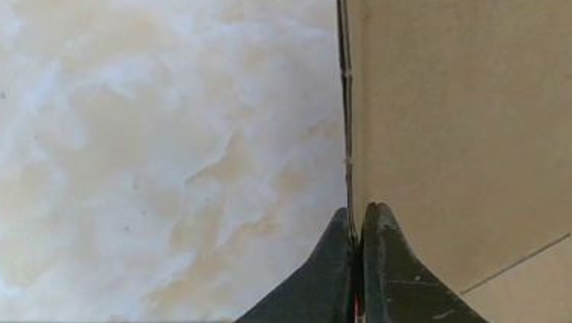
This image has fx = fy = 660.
Query: Is the point at (x=411, y=161) more than 200mm from where the picture was taken? True or false?
Result: False
Query: Depth estimate for the point at (x=537, y=61), please.
Result: Around 151mm
Query: How much distance separates the camera from the point at (x=66, y=152)?
Result: Around 258mm
